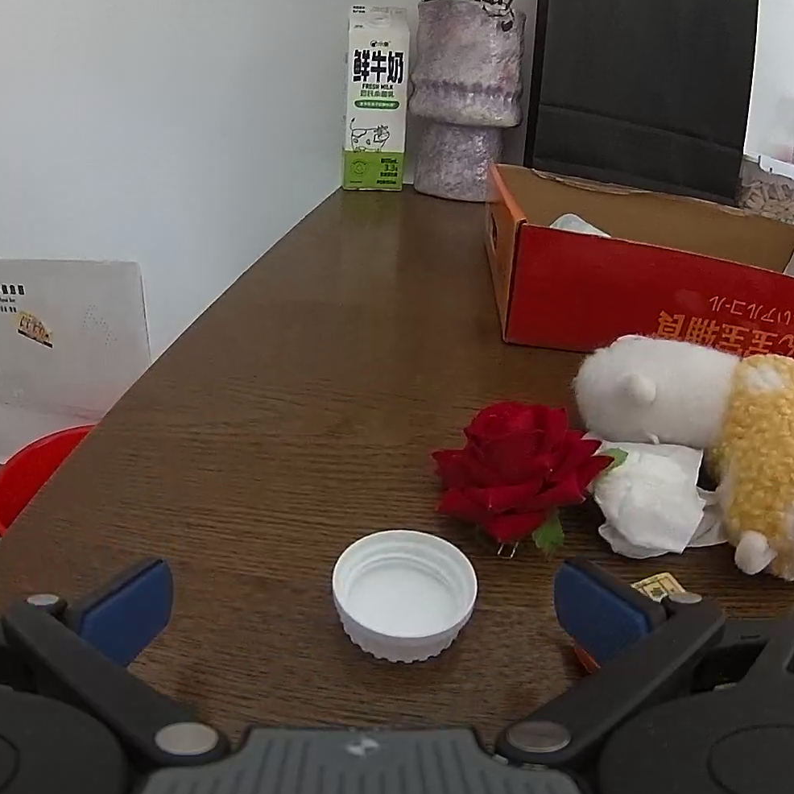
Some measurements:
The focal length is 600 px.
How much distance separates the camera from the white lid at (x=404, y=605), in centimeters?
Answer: Its depth is about 16.5 cm.
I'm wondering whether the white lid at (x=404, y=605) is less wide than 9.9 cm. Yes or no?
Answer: yes
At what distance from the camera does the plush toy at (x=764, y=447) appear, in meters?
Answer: 0.180 m, roughly.
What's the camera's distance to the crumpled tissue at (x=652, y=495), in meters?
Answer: The depth is 0.191 m.
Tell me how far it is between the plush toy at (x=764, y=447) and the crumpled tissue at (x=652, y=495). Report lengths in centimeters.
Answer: Close to 4.7 cm.
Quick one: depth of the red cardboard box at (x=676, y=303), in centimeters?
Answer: Estimated at 30.8 cm.
